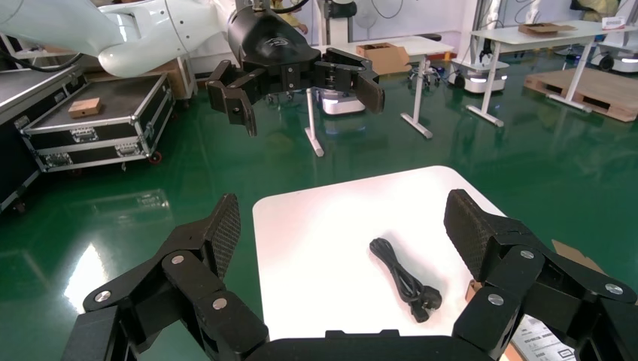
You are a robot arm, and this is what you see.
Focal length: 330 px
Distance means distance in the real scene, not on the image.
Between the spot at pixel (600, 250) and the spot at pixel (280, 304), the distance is one hundred eighty-six centimetres.
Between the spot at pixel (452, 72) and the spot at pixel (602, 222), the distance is two hundred forty-six centimetres.
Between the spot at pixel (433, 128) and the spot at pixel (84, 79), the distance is three hundred ten centimetres.
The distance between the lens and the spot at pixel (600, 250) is one hundred sixty-eight centimetres.
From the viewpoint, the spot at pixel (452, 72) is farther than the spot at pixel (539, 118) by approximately seventy-six centimetres.
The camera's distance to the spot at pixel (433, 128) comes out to two hundred ninety-five centimetres.
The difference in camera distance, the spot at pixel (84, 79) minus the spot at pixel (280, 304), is two hundred twenty-two centimetres.
